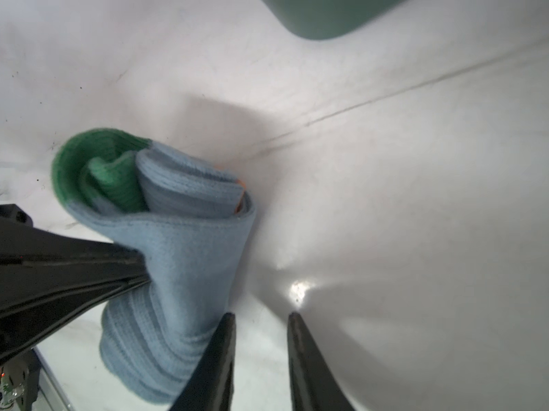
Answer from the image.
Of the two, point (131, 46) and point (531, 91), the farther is point (131, 46).
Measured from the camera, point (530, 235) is sixty-nine millimetres away.
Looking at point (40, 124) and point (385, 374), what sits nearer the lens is point (385, 374).
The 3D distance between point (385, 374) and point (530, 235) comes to sixty-three millimetres.
